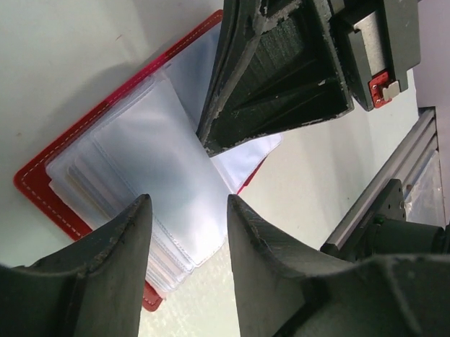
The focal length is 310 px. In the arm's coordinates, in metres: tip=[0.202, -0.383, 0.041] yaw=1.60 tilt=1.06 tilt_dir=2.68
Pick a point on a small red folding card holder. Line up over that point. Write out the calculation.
Small red folding card holder: pixel (31, 180)
Spot straight below the gripper: (167, 199)
Gap right in the image ≈ -0.061 m
Gap up in the image ≈ 0.012 m
Image right, in the arm's axes = (cos(yaw), sin(yaw)) = (cos(1.60), sin(1.60)) = (-0.029, 1.000)
Image up, in the arm's axes = (-sin(yaw), cos(yaw)) = (-1.000, -0.029)
Move = gap right × image right + gap up × image up = -0.061 × (-0.029, 1.000) + 0.012 × (-1.000, -0.029) = (-0.010, -0.061) m
Target = tip + move = (0.202, -0.383) + (-0.010, -0.061) = (0.192, -0.444) m
Length of the move = √((-0.010)² + (-0.061)²) = 0.062 m
Lined up already (within 0.02 m)? 0.062 ≥ 0.02, so no
